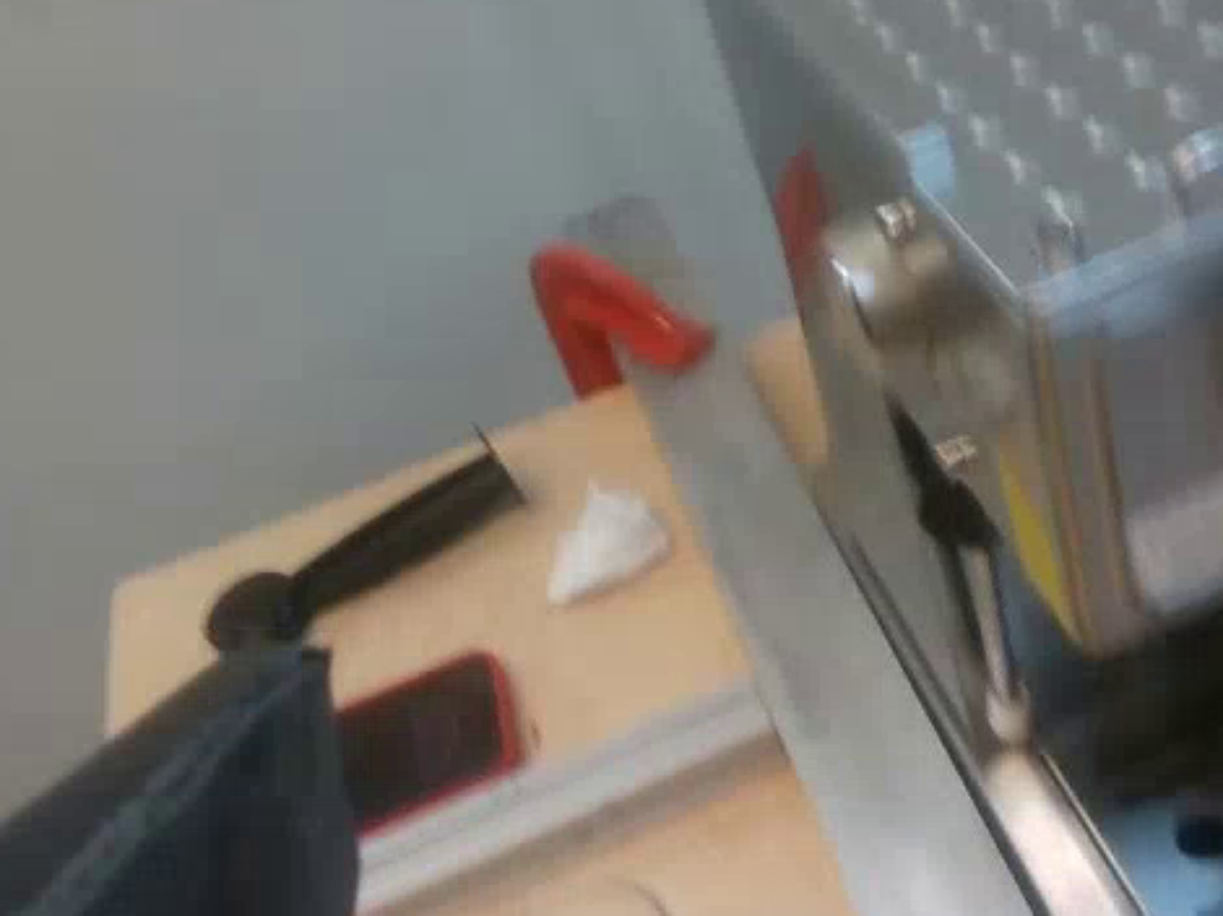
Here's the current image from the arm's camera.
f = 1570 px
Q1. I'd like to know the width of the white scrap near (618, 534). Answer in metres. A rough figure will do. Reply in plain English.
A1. The span of the white scrap near (618, 534) from edge to edge is 0.04 metres.

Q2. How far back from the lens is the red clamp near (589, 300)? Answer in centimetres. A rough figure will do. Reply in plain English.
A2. The distance between the lens and the red clamp near (589, 300) is 75 centimetres.

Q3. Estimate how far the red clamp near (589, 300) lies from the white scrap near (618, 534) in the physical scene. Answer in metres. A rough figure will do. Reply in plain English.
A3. A straight line from the white scrap near (618, 534) to the red clamp near (589, 300) would be 0.12 metres long.

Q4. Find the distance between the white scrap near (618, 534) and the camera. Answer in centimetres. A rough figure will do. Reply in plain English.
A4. The camera is separated from the white scrap near (618, 534) by 69 centimetres.

